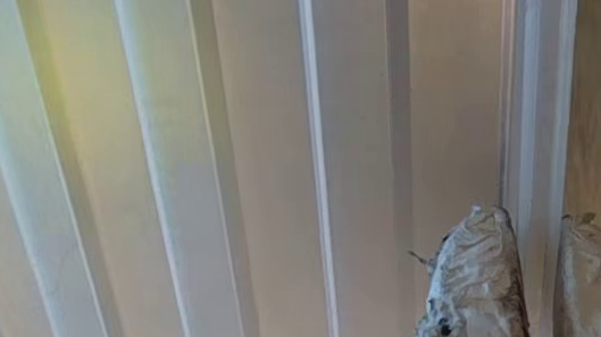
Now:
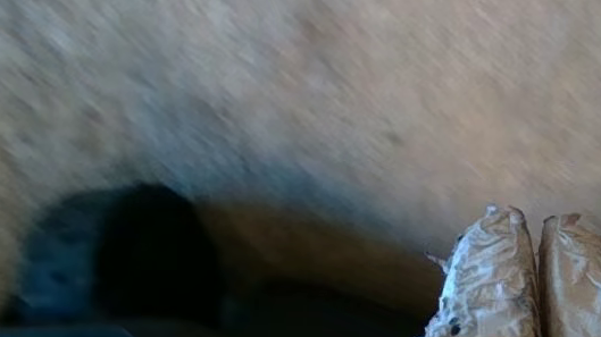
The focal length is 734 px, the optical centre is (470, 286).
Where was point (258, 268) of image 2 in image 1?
out of view
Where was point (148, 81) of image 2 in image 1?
out of view
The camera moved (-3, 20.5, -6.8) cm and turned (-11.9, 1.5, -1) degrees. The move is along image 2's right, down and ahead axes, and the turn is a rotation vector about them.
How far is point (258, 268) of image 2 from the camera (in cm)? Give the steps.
Match in image 1: out of view, so can't triangulate
Depth by eye ≈ 56.9 cm
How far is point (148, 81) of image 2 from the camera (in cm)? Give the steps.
Match in image 1: out of view, so can't triangulate
Depth by eye ≈ 47.4 cm
